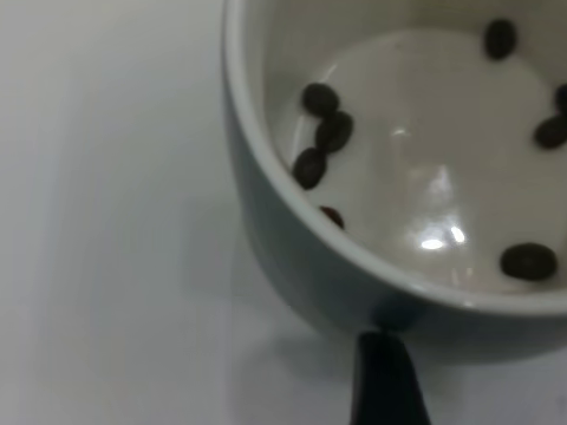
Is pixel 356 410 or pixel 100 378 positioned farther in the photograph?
pixel 100 378

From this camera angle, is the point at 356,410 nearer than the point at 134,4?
Yes

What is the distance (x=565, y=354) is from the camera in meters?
0.18

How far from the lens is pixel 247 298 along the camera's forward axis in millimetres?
195

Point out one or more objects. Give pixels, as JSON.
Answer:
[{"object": "grey cup", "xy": [347, 282]}]

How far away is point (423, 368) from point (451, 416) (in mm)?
13

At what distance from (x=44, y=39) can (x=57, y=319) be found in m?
0.09

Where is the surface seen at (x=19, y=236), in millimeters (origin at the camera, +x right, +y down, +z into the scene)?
(-78, 7, 212)

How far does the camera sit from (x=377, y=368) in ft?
0.36

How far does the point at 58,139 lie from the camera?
0.22 meters

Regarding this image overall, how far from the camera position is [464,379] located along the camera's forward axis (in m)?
0.18

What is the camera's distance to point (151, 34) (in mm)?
222

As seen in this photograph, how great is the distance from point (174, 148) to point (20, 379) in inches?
3.12

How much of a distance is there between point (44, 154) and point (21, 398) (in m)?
0.07

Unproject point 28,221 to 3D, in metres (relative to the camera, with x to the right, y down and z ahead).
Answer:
(-0.075, 0.003, 0.213)

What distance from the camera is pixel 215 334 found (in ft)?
0.64

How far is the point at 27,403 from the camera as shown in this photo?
0.661 feet
